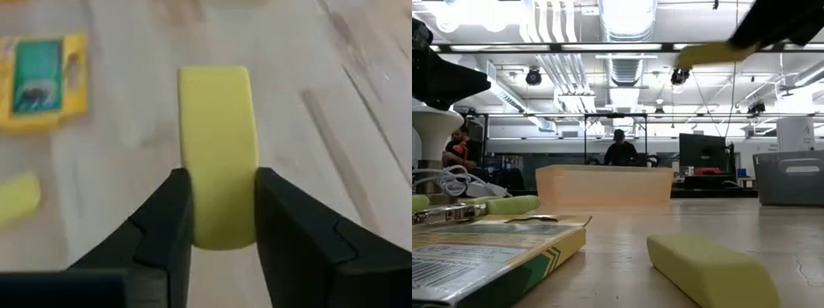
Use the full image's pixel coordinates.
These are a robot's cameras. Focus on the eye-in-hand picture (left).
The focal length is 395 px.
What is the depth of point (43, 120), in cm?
25.4
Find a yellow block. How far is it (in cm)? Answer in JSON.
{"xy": [216, 170], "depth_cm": 10.9}
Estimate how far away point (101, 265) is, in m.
0.060
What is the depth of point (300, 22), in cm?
32.0
